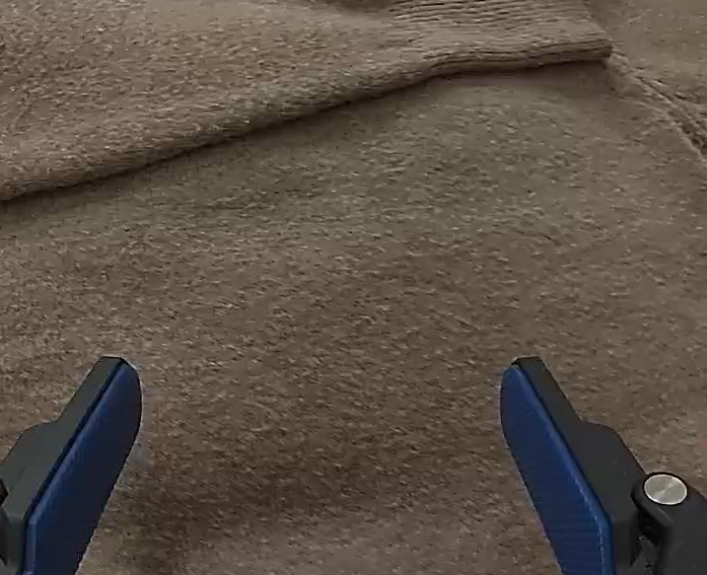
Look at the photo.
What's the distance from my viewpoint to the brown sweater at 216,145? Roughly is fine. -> 16 cm
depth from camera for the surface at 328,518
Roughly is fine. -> 13 cm
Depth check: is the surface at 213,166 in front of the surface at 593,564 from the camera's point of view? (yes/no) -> no
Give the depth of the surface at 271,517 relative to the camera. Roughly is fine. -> 13 cm
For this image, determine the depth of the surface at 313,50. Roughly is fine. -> 18 cm
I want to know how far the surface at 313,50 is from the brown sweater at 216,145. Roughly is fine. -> 5 cm
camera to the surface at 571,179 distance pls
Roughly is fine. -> 18 cm
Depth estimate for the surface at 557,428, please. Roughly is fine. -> 9 cm
